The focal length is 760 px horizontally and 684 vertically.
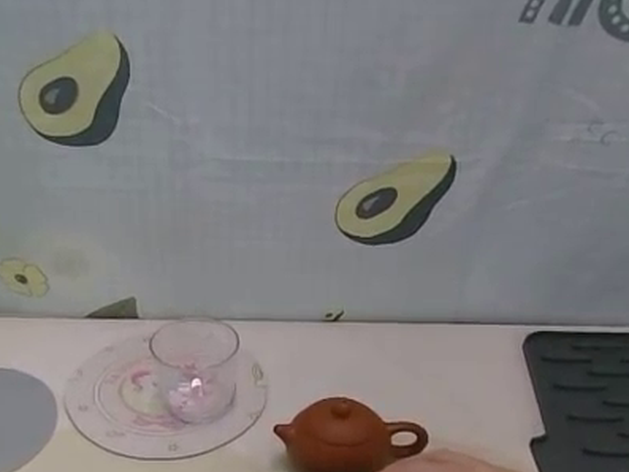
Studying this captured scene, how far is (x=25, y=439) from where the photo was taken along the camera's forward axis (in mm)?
576

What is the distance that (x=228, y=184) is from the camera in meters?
0.64

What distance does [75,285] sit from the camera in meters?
0.70

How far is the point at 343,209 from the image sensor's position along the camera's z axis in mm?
659

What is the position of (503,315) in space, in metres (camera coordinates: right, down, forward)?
(0.173, 0.086, 0.747)

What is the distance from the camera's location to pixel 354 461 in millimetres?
551

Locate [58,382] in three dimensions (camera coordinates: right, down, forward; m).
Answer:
(-0.224, 0.142, 0.634)

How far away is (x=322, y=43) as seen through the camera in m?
0.57

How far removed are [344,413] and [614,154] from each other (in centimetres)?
31.3

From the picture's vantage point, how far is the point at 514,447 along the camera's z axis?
0.61 m

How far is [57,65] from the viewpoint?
1.876ft

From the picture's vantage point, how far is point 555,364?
0.71m

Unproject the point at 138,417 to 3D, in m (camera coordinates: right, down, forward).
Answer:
(-0.147, 0.169, 0.610)

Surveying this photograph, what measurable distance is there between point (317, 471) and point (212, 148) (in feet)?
0.95
